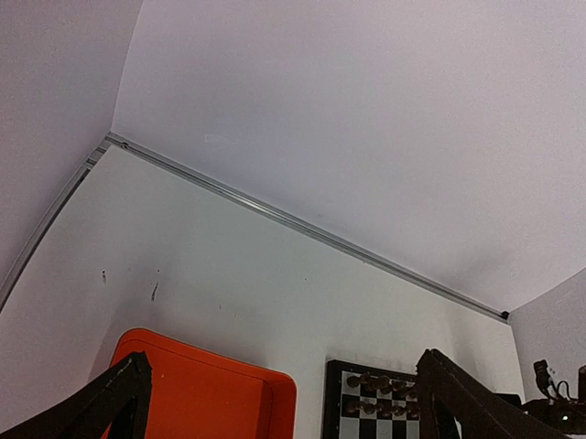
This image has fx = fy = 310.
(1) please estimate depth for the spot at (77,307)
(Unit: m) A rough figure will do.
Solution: About 0.27 metres
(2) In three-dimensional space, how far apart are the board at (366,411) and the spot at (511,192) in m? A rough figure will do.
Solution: About 0.43 metres
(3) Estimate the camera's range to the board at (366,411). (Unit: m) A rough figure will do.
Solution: About 0.35 metres
